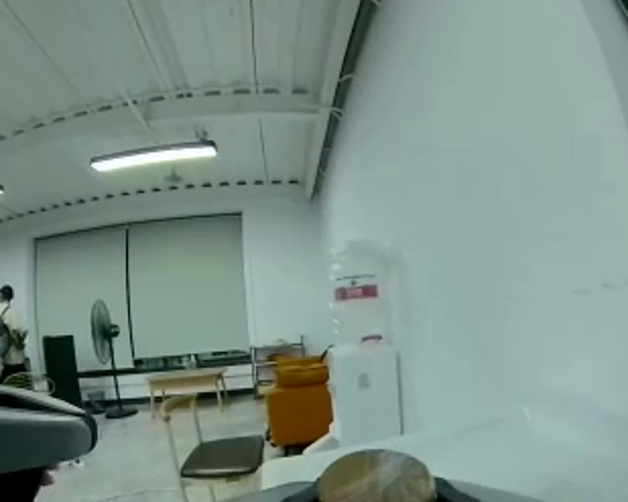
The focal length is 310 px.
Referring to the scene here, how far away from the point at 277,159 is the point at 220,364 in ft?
9.500

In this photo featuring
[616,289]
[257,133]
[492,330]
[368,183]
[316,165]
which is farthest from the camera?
[316,165]

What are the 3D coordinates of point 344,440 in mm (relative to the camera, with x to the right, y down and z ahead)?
(108, 804, 1145)

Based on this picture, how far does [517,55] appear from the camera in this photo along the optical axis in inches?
21.69

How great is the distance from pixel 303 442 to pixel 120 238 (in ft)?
13.869

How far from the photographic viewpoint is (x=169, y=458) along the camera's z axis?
81.28 inches

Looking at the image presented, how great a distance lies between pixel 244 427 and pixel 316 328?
178.6 cm

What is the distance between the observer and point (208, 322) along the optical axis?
4350 millimetres

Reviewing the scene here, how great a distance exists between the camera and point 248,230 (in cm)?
454.1

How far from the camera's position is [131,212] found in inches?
178.59

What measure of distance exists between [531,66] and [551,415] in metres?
0.692

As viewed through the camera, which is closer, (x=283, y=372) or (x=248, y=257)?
(x=283, y=372)

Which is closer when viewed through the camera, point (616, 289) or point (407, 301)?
point (616, 289)

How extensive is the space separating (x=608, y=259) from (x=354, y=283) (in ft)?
3.436

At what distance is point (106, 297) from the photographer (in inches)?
170.47

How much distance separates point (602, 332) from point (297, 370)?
6.032ft

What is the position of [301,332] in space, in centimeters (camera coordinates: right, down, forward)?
(-19.1, 112.2, 421.5)

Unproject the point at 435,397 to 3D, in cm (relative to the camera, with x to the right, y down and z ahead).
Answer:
(39.5, 47.4, 87.0)

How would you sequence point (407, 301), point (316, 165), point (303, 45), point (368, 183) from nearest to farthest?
point (407, 301) < point (368, 183) < point (303, 45) < point (316, 165)

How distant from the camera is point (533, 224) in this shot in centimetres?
50.7

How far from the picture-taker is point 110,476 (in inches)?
67.97

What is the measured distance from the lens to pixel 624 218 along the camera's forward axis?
31.1 centimetres
